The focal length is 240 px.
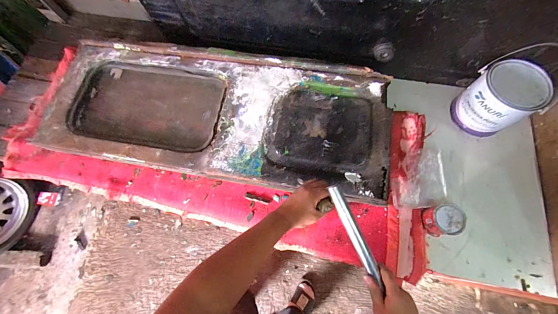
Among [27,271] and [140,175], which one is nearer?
[140,175]

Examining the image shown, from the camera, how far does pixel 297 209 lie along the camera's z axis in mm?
457

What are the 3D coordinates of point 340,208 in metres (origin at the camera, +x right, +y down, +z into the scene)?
(0.118, 0.099, 0.456)

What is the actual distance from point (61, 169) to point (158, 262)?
76.3cm

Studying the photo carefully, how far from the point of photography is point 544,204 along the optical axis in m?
0.609

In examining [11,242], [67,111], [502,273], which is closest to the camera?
[502,273]

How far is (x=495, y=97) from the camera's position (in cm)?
57.8

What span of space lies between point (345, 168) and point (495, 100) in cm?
39.8

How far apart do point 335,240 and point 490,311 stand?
1055mm

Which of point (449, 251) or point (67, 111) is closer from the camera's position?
point (449, 251)

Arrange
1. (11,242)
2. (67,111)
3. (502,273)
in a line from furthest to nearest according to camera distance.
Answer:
(11,242), (67,111), (502,273)

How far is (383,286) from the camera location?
0.427 meters

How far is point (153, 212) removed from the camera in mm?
1321

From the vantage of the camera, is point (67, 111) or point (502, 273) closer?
point (502, 273)

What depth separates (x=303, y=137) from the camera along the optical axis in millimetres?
642

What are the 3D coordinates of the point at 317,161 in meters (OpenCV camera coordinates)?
(0.100, 0.012, 0.618)

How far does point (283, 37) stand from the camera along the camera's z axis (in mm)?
693

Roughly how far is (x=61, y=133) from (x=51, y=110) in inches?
3.63

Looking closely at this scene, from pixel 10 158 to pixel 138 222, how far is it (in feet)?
2.239

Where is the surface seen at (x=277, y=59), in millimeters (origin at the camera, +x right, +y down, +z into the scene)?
(-3, -289, 703)

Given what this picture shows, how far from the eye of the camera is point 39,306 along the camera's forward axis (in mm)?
1273

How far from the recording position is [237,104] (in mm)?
680

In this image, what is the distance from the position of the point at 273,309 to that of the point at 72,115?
3.731 ft
